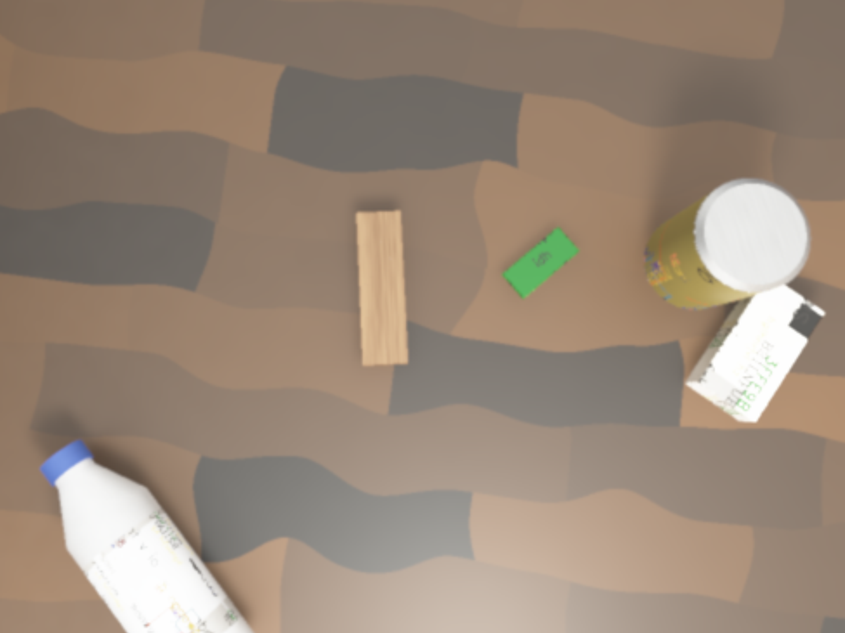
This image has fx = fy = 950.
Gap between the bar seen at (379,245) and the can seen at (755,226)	6.5 inches
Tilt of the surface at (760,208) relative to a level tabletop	0 degrees
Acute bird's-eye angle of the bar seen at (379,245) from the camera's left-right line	87 degrees
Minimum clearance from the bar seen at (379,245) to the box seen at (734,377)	7.4 inches
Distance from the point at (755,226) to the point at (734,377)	4.9 inches
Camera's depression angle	85 degrees
